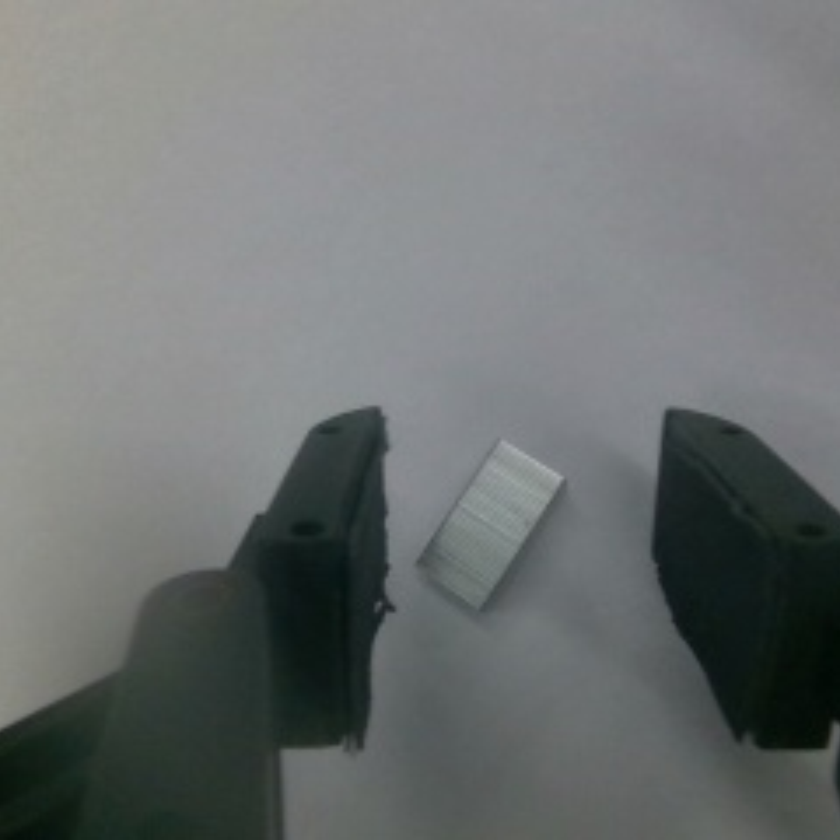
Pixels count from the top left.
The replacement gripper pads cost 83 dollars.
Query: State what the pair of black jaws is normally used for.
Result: Gripping and picking up objects
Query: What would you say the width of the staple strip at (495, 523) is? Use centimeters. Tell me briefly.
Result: Close to 1.3 cm.
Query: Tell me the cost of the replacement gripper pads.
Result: The replacement gripper pads cost 83 dollars.
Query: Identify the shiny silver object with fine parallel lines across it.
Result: It is a strip of staples.
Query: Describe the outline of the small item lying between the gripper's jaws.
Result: It is rectangular.
